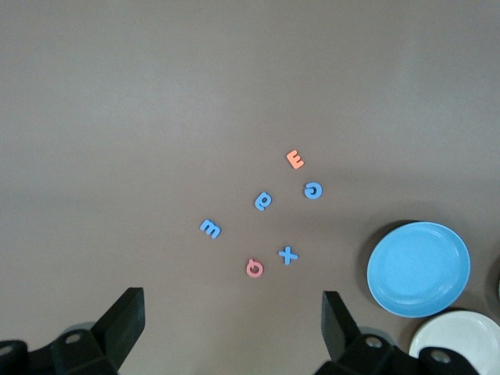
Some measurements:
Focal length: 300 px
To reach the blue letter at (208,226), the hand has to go left.
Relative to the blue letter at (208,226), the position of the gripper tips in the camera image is lower.
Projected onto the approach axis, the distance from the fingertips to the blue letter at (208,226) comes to 17 inches.
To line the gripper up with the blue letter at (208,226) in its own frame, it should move 3 inches left and 2 inches down.
